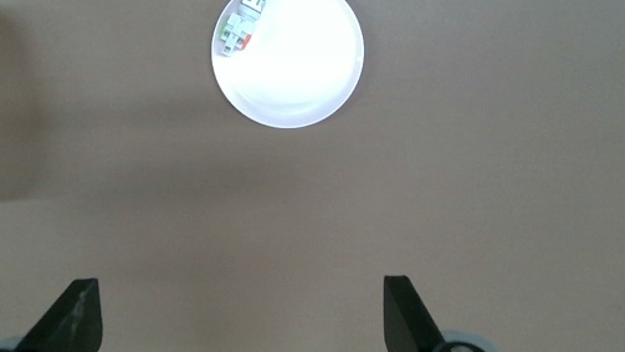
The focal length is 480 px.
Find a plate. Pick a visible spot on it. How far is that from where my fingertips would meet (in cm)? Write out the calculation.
Where the fingertips would meet: pixel (242, 286), depth ~ 16.4 cm
Plate: pixel (297, 71), depth ~ 59.8 cm
Forward = object depth - fingertip depth = 59.8 - 16.4 = 43.4 cm
Right of the fingertips ~ 4.0 cm
Down from the fingertips ~ -10.9 cm
Distance = sqrt(forward**2 + right**2 + down**2) = sqrt(43.4**2 + 4.0**2 + (-10.9)**2) = 44.9 cm
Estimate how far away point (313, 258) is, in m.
0.638
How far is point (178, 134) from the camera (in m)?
0.622
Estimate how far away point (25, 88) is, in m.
0.623
